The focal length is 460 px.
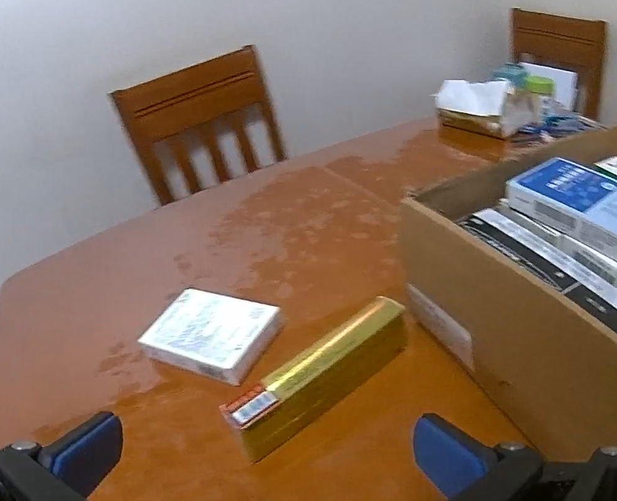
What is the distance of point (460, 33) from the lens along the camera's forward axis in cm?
134.2

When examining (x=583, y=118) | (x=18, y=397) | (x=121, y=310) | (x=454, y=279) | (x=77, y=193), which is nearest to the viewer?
(x=454, y=279)

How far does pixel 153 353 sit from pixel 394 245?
0.796 feet

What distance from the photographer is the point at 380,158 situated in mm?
633

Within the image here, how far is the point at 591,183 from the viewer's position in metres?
0.29

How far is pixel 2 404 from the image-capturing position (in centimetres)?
33.8

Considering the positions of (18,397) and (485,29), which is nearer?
(18,397)

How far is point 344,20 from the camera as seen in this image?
1180 millimetres

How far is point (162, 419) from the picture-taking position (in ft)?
0.99

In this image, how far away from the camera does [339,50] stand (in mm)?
1211

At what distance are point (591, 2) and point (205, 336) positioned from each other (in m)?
1.44

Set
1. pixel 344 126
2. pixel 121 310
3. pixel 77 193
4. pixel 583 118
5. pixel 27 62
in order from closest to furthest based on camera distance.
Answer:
pixel 121 310 → pixel 583 118 → pixel 27 62 → pixel 77 193 → pixel 344 126

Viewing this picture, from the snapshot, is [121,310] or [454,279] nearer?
[454,279]

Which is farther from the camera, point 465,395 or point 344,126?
point 344,126

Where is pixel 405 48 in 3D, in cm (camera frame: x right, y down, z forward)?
(29.7, -61.6, 128.9)

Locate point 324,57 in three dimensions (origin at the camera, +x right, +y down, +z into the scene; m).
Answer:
(0.053, -0.535, 1.203)

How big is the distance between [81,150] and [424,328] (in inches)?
39.30

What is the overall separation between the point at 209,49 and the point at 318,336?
95.5 cm

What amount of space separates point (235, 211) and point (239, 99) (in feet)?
2.12

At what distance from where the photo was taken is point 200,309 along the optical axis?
372 millimetres

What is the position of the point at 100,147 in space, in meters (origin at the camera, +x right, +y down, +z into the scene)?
(-0.507, -0.269, 1.053)

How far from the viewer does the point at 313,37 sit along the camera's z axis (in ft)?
3.83

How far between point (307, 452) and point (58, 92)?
3.426 feet
